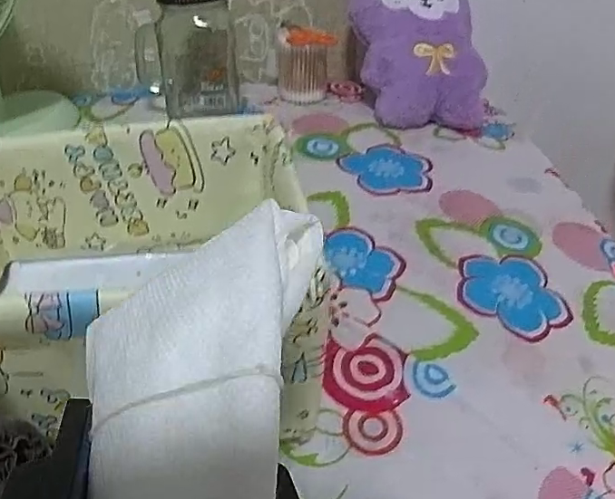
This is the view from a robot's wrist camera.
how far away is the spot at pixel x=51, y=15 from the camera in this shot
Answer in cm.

That's 57.3 centimeters.

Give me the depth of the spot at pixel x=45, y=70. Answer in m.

The depth is 0.610 meters.

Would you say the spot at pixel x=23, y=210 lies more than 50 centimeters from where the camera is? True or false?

False

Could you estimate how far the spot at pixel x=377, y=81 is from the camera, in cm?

Depth: 54.6 centimeters.

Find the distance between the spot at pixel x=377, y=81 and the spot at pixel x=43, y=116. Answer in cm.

That's roughly 34.7 centimeters.

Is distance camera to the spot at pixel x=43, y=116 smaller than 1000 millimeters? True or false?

True

